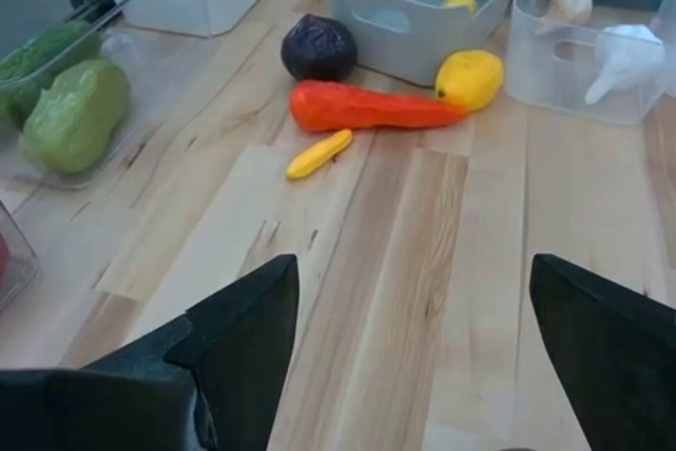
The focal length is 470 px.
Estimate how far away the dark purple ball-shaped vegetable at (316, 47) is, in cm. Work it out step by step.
Real size ≈ 6.2 cm
Endpoints: (282, 46), (355, 49)
Apparent size = √((355 − 282)² + (49 − 46)²) = 73 px
Distance = focal length × real size / apparent size = 470 × 6.2 / 73 = 39.9 cm
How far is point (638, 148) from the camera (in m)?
0.38
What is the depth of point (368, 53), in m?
0.43
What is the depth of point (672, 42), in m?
0.40
